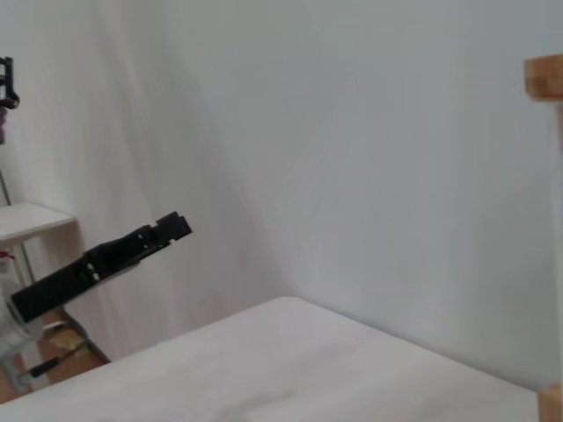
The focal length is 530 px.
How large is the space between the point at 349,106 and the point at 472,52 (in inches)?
7.18

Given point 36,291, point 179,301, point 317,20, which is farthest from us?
point 179,301

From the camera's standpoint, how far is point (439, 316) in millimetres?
648

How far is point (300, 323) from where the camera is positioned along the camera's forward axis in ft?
2.59

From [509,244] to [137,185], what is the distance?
0.99 m

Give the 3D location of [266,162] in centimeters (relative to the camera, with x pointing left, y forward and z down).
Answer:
(3.3, 85.5, -8.1)

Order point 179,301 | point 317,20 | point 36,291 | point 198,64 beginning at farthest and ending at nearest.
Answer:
point 179,301
point 198,64
point 317,20
point 36,291

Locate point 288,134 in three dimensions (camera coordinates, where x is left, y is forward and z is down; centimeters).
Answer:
(-0.1, 79.1, -11.5)

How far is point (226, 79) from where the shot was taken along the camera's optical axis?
2.899 ft

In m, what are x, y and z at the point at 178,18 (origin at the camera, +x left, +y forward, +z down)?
(0.195, 0.957, -0.345)

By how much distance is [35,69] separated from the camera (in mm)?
1780

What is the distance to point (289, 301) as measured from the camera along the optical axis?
2.870 ft

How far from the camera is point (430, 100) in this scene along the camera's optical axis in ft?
1.89

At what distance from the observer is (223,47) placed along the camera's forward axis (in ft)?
2.84

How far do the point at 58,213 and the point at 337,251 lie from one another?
1606mm

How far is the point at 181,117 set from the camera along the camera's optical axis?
1.05 metres

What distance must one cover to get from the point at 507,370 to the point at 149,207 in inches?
37.21

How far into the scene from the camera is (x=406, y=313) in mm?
690

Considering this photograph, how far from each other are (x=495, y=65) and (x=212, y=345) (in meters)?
0.52

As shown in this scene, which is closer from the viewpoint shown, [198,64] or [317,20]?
[317,20]

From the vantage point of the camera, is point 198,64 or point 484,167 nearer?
point 484,167

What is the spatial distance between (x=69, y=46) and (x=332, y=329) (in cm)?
114.5
